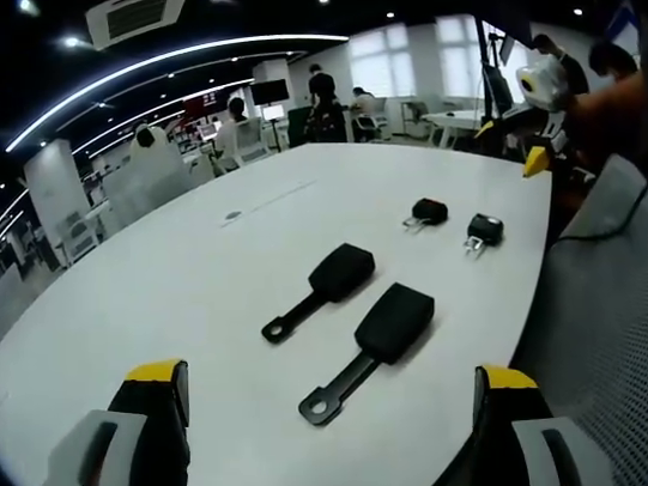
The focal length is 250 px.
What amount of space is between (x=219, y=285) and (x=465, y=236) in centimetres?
38.4

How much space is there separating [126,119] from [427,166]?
689.4 cm

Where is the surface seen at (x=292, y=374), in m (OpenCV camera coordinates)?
(-0.031, 0.128, 0.223)

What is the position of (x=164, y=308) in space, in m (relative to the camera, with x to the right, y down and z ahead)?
(-0.254, 0.104, 0.339)

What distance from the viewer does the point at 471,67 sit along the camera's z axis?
2869mm

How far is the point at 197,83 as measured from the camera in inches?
193.20

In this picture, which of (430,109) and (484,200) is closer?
(484,200)

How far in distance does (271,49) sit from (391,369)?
247.32 inches

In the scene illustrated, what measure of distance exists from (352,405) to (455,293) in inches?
6.67

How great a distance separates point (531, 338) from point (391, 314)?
6.26 inches

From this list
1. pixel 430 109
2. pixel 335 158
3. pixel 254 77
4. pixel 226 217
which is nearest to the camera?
pixel 226 217

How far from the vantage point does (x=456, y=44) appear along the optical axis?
2.818 metres

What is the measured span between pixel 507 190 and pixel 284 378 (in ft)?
1.826

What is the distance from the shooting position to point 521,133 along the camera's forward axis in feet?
0.902

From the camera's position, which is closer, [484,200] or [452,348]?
[452,348]

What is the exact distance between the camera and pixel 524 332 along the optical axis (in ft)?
0.633

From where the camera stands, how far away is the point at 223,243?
1.571 ft

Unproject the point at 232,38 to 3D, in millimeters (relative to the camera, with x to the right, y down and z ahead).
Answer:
(-1707, -3777, 3359)

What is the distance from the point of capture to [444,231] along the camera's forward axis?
0.368m

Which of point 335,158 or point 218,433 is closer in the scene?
point 218,433

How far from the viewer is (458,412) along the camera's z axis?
0.504 feet

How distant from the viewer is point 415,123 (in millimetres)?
3762

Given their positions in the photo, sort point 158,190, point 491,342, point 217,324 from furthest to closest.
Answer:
point 158,190 → point 217,324 → point 491,342
